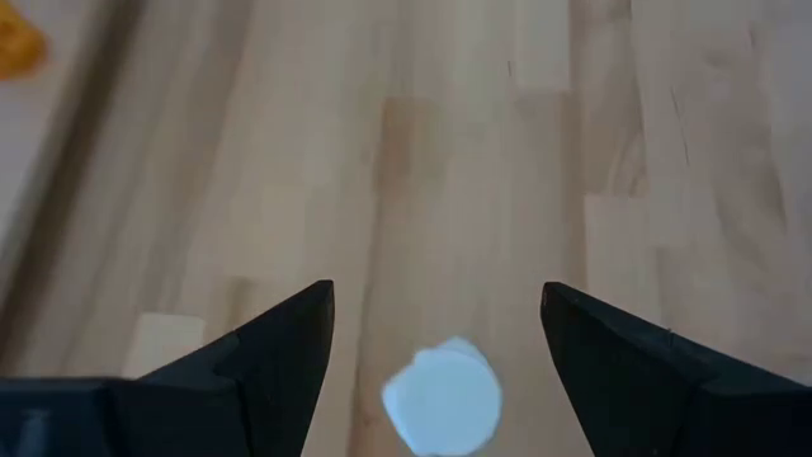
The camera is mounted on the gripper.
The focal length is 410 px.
fingertips to the orange bottle: 9.2 inches left, 3.2 inches up and 6.4 inches forward.
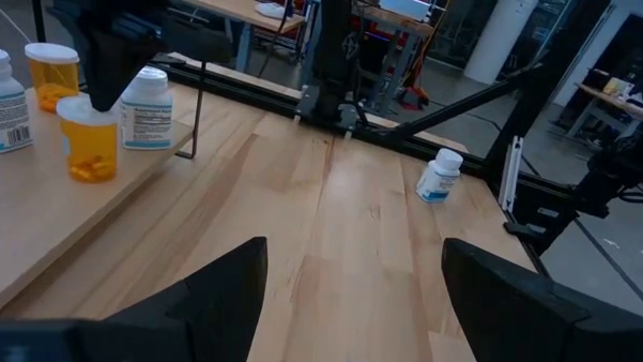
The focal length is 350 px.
fingertips to the white cap at 47,53: 12.4 inches left, 2.9 inches up and 11.9 inches forward.
